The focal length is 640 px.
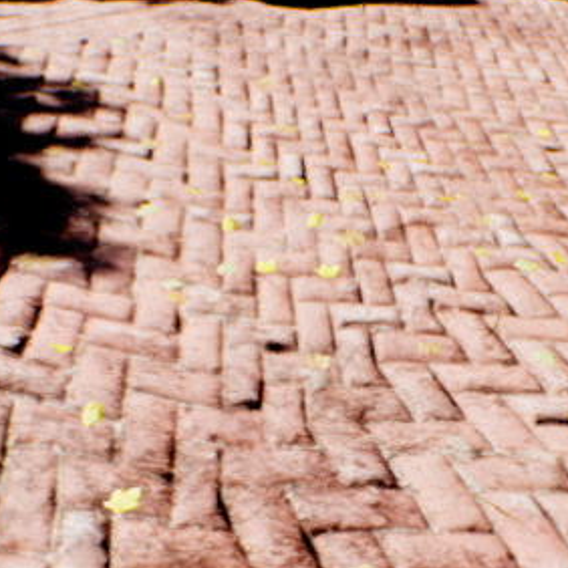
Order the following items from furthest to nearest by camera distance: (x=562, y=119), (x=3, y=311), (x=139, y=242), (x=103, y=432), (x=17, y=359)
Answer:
(x=562, y=119)
(x=139, y=242)
(x=3, y=311)
(x=17, y=359)
(x=103, y=432)

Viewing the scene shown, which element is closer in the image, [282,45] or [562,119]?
[562,119]

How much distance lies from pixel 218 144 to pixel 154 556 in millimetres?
2789

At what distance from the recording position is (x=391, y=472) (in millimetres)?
2097

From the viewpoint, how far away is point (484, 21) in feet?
20.8

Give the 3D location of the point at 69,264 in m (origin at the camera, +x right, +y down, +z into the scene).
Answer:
(-0.92, -0.04, 3.14)

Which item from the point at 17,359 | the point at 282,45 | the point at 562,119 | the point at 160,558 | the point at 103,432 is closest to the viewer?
the point at 160,558

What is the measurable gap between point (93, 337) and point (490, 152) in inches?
104

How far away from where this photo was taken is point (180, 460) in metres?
2.17

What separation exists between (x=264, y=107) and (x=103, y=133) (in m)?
1.02

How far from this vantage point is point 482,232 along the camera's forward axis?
3305mm

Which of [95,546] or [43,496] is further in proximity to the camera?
[43,496]

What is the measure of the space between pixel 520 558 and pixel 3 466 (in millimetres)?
1695

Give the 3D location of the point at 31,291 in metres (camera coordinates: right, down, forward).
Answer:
(-1.03, 0.07, 2.98)

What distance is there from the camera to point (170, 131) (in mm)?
4298

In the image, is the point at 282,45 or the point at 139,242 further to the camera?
the point at 282,45

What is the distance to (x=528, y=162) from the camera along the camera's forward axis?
3965 millimetres

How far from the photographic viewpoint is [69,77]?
497 cm

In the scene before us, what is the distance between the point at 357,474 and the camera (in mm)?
2091

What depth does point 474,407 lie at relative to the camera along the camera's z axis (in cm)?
233

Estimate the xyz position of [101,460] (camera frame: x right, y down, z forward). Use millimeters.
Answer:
(-593, 596, 2188)

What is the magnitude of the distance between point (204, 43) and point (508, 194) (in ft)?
9.72

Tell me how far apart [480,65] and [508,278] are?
293 cm
